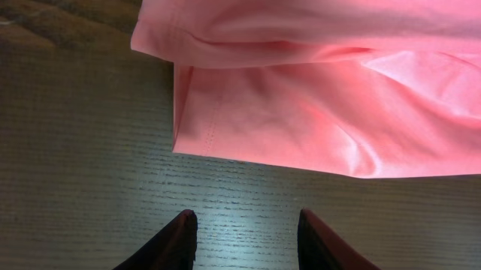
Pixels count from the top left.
### What left-right shift would put the TCP in line with the pink fabric at <328, 85>?
Right 2.1 in.

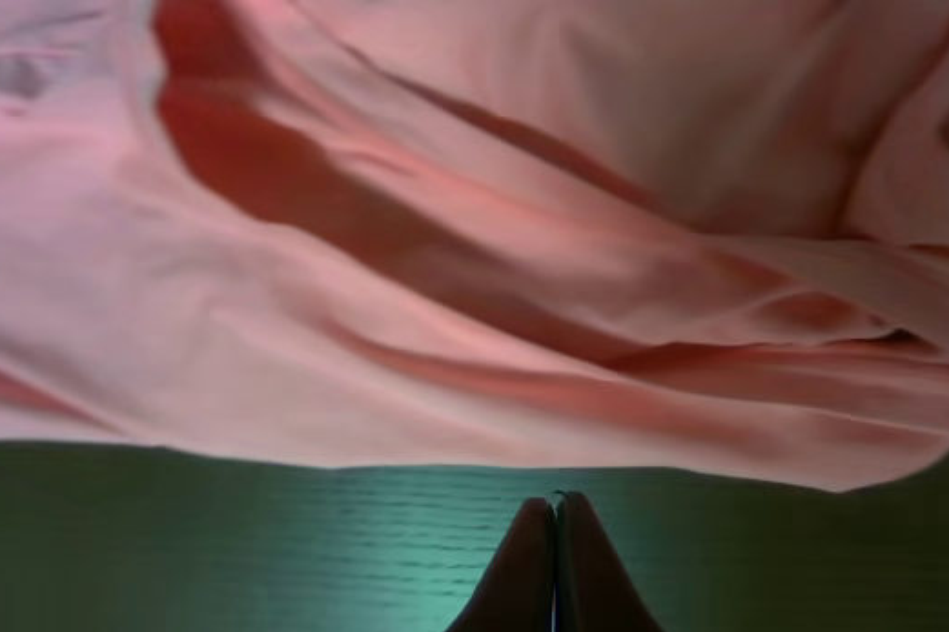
### What left-right shift would put the TCP in line with the pink fabric at <512, 234>?
Left 0.6 in.

